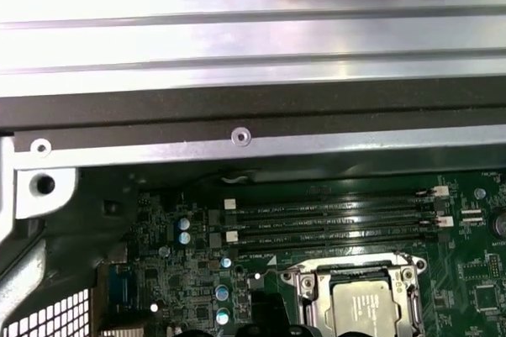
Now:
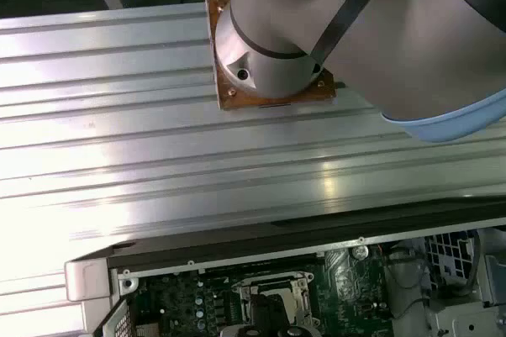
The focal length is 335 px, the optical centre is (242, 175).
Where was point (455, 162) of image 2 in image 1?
out of view
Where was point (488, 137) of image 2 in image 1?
out of view
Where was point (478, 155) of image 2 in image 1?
out of view
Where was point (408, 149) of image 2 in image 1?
out of view
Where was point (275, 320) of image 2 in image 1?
on the gripper
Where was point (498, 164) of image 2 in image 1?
out of view
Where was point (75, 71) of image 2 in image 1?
out of view
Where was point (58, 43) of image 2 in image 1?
out of view
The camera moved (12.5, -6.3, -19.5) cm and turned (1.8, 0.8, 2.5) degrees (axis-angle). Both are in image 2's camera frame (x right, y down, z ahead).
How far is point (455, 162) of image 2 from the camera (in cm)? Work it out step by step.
Same point in image 1: out of view, so can't triangulate
Estimated depth ≈ 48.7 cm
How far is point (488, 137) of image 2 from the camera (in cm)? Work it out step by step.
Same point in image 1: out of view, so can't triangulate
Estimated depth ≈ 49.5 cm
